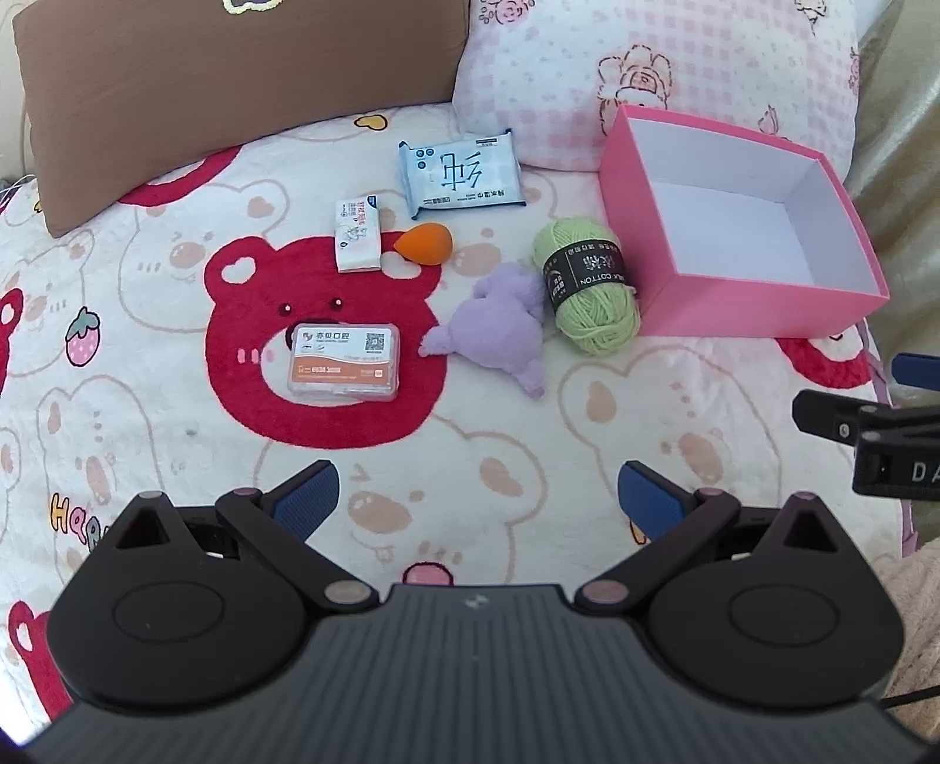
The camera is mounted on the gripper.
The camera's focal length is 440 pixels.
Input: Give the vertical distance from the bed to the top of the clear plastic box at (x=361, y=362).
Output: Its top is 1.0 inches up.
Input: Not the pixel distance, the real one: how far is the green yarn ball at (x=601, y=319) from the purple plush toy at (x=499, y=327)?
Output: It comes to 3.2 inches.
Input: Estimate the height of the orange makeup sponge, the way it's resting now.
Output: It stands 1.0 inches high.
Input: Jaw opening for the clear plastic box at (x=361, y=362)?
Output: I'd estimate 2.3 inches.
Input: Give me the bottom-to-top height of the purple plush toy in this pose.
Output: Its top is 1.0 inches up.
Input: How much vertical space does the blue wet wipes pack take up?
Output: I'd say 1.9 inches.
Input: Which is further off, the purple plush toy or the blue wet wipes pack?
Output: The blue wet wipes pack lies farther out.
